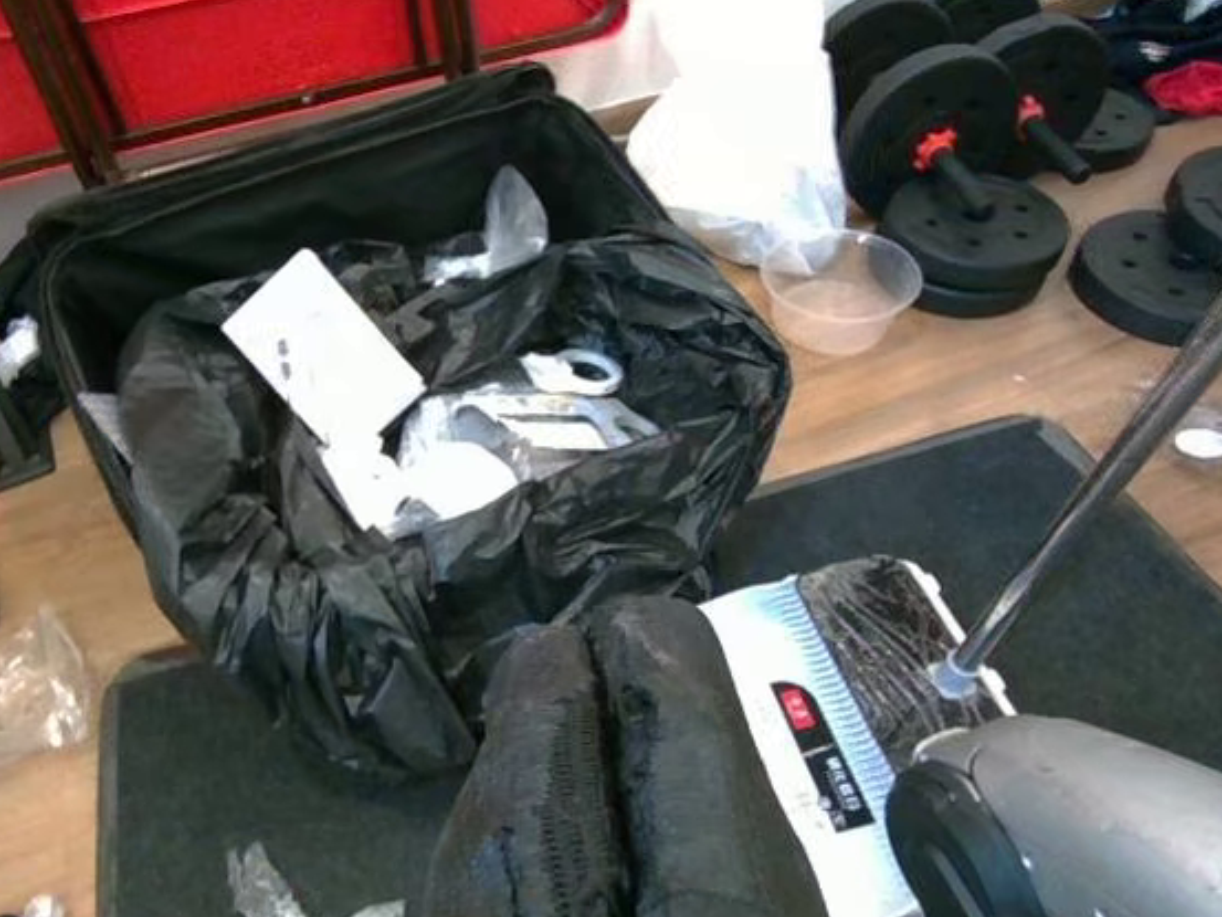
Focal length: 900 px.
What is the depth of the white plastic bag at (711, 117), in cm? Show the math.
True span ≈ 21.7 cm
Edge pixels: (644, 117), (834, 117)
Apparent span = 834 - 644 = 190 px
Depth = focal length × true span / apparent span = 900 × 21.7 / 190 = 102.8 cm
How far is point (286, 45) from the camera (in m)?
0.948
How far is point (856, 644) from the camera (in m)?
0.700
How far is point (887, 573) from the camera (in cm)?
72.9
